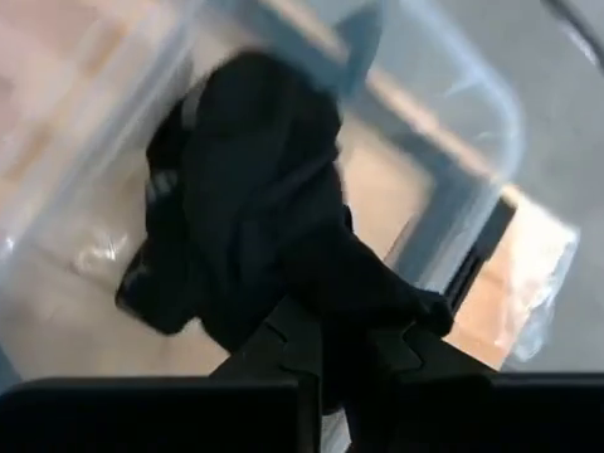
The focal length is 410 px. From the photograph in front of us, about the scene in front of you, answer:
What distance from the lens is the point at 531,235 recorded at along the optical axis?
1.340 feet

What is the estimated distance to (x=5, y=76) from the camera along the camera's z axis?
0.859 feet

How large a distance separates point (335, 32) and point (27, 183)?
0.256 m

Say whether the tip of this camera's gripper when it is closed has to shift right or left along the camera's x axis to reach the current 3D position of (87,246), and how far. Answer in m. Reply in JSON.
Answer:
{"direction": "left", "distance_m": 0.163}

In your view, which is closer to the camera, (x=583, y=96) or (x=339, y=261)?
(x=339, y=261)

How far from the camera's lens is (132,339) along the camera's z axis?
1.019ft

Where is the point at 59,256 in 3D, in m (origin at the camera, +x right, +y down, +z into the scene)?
(-0.172, 0.021, 0.286)

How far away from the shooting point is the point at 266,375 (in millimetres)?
58

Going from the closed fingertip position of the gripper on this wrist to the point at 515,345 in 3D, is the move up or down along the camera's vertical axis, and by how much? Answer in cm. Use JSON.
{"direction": "down", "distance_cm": 10.2}

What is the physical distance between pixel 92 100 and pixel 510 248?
0.383 meters

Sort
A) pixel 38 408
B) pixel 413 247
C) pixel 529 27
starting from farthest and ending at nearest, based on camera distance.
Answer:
pixel 529 27 > pixel 413 247 > pixel 38 408

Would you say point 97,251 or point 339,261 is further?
point 97,251

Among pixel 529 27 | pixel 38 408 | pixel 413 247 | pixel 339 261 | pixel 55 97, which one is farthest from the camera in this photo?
pixel 529 27

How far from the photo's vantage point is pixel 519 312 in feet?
1.335

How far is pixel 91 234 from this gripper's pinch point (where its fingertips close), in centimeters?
24.2

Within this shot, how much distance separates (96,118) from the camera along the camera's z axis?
283 mm

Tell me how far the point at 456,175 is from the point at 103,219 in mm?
302

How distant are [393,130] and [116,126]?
0.250 meters

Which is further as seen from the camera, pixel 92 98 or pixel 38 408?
pixel 92 98

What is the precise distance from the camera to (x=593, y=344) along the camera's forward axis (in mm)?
1778

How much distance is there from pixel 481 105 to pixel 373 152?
139 millimetres

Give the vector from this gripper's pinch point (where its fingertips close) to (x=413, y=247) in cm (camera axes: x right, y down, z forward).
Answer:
(9.4, 0.1, 27.2)

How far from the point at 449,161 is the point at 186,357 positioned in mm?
285

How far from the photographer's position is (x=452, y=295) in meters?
0.374

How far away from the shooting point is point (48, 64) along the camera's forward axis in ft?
0.885

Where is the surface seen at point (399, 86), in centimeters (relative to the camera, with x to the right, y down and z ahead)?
(8.1, -11.7, 34.2)

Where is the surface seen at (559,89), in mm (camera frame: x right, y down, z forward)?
(985, -523, 1564)
